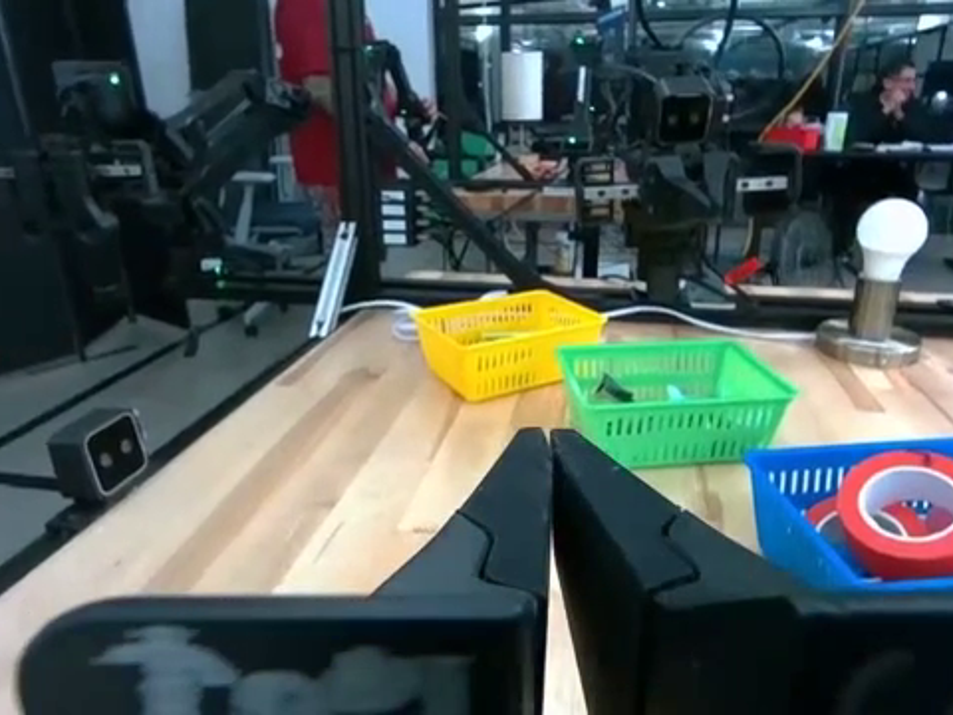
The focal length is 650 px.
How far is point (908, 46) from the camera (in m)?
3.604
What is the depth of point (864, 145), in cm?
364.5
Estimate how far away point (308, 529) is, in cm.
39.5
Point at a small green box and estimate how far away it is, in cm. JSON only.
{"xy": [703, 416], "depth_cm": 43.8}
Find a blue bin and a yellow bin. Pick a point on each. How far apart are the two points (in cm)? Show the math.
Blue bin: pixel (801, 473), depth ≈ 36.8 cm
Yellow bin: pixel (487, 364), depth ≈ 55.2 cm
Difference in the image plane ≈ 19.2 cm
Depth difference = 55.2 − 36.8 = 18.4 cm
Straight-line distance = √(difference in the image plane² + depth difference²) = √(19.2² + 18.4²) = 26.6 cm
